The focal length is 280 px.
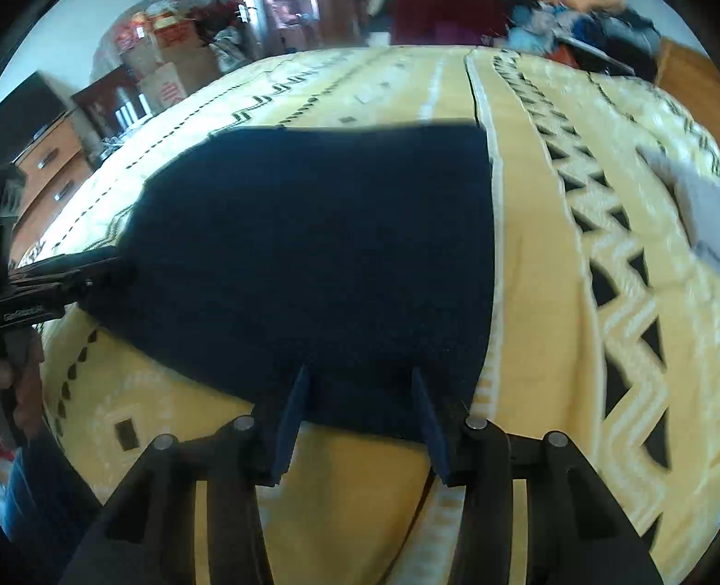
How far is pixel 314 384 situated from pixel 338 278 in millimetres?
51

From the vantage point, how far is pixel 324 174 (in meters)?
0.17

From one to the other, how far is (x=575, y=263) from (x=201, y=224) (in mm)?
259

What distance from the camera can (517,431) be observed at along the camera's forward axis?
0.329ft

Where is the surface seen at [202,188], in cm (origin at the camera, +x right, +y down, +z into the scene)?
(-12.4, -8.3, 18.8)

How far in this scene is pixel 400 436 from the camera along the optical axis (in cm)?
10.4

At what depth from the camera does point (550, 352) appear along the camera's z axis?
0.392 ft

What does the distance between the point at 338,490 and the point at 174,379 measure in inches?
4.13

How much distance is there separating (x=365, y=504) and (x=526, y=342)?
109 mm

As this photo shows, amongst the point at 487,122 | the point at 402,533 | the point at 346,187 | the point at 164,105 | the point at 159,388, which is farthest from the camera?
the point at 164,105

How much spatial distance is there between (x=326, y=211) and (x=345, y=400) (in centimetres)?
10.4

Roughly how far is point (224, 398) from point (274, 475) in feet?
0.25

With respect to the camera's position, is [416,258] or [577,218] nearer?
[416,258]

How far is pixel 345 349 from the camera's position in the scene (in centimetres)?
12.0

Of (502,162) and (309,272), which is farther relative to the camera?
(502,162)

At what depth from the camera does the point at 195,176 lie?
0.20 m

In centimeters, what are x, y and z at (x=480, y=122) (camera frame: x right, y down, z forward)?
(15.6, -22.2, 29.6)

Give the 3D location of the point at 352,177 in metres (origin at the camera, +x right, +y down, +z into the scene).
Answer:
(-0.005, -0.073, 0.169)

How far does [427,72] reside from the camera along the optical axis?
0.47 m

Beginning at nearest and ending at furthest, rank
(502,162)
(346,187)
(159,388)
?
(159,388) < (346,187) < (502,162)

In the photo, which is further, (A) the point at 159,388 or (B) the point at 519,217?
(B) the point at 519,217

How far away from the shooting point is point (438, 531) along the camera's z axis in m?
0.08

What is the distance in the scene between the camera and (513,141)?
0.868 ft
